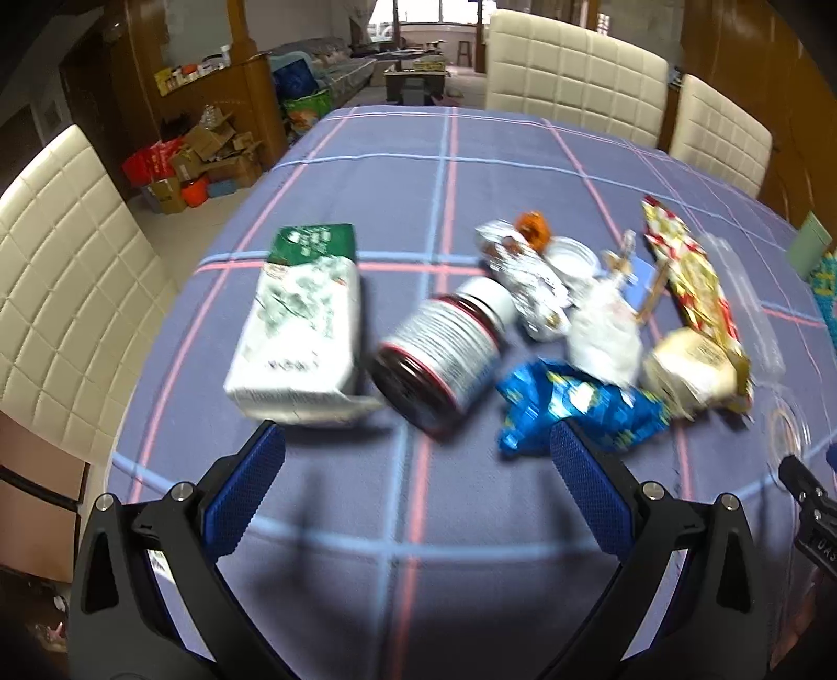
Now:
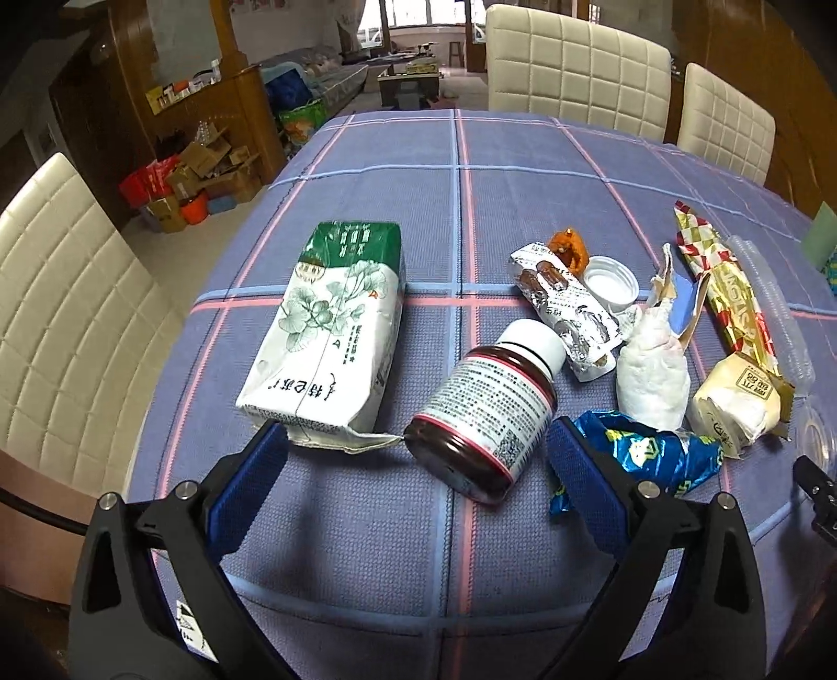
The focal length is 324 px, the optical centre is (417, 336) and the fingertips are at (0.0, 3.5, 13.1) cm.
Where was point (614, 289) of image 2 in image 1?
[576, 265]
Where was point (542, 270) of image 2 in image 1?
[505, 244]
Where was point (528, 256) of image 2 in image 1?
[493, 231]
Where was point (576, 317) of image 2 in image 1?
[531, 281]
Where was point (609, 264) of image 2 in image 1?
[572, 245]
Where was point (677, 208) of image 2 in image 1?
[646, 201]
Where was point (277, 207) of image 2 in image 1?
[278, 187]
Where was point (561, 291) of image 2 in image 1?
[519, 260]
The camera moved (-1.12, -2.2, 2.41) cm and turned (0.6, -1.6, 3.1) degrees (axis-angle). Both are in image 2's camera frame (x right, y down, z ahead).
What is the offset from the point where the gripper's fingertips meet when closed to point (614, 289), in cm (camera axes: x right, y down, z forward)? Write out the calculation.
Same point in image 1: (576, 265)
Lens distortion: too large to triangulate
Estimated depth: about 17.0 cm
Right of the camera: about 12.1 cm
Down from the camera: about -2.9 cm
Offset = (right, down, depth) - fingertips = (12.1, -2.9, 17.0) - (0.0, 3.5, 13.1) = (12.1, -6.4, 3.9) cm
If I closed now, would that point be between the fingertips? no
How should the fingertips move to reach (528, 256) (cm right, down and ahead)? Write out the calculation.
Same point in image 1: (493, 231)
Lens distortion: too large to triangulate
Estimated depth: about 16.0 cm
Right of the camera: about 5.9 cm
Down from the camera: about -4.2 cm
Offset = (right, down, depth) - fingertips = (5.9, -4.2, 16.0) - (0.0, 3.5, 13.1) = (5.9, -7.7, 2.9) cm
If I closed now, would that point be between the fingertips? no
